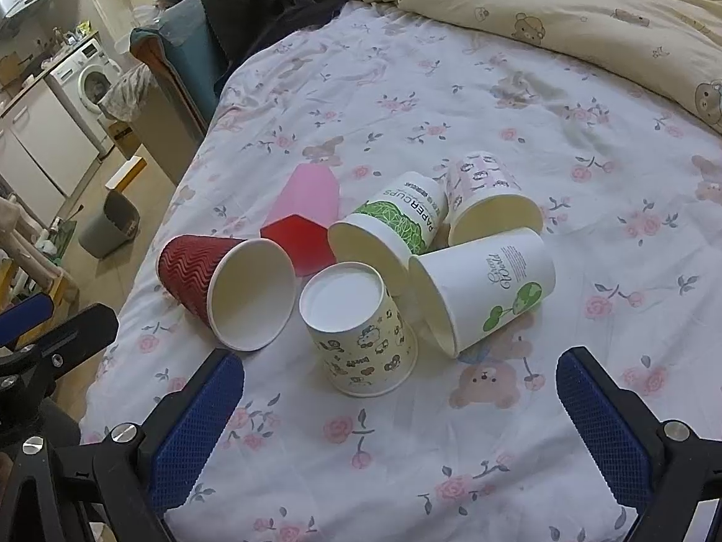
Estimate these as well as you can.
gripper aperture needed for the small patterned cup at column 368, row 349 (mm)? Maybe 53 mm.
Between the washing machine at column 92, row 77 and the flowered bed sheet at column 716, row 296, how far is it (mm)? 3395 mm
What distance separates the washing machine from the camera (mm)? I'd estimate 2000 mm.
